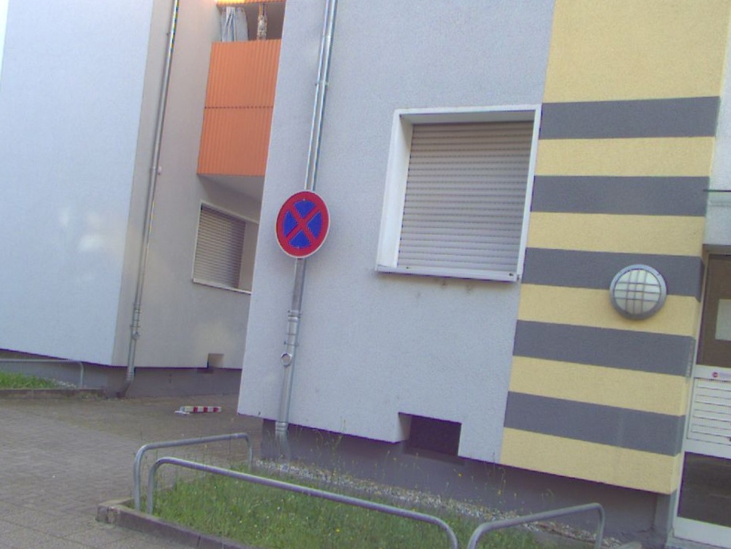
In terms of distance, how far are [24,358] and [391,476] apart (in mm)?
7978

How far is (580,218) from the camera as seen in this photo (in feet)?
20.7

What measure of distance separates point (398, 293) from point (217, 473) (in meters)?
2.35

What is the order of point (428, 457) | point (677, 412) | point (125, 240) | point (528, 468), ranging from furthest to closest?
point (125, 240) → point (428, 457) → point (528, 468) → point (677, 412)

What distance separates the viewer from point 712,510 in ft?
19.8

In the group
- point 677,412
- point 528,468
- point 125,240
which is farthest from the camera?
point 125,240

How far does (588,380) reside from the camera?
20.1 feet

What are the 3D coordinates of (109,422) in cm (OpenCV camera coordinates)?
(-320, 177, 953)

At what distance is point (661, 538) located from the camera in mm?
5877

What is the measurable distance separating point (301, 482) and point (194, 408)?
5300 mm

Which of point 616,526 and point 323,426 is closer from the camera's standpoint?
point 616,526

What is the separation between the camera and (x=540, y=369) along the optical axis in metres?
6.30

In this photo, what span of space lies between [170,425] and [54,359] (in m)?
3.21

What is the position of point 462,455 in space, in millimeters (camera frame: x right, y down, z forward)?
(787, 1427, 6428)

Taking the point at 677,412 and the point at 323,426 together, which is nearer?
the point at 677,412

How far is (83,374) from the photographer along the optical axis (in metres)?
11.5

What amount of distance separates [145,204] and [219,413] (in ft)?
10.8

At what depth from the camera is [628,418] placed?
595 centimetres

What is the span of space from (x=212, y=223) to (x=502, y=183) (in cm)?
851

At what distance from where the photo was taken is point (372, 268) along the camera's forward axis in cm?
702

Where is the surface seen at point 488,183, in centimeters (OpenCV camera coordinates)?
(104, -74, 701)

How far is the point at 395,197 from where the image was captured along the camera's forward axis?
715cm

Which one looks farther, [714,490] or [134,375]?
[134,375]
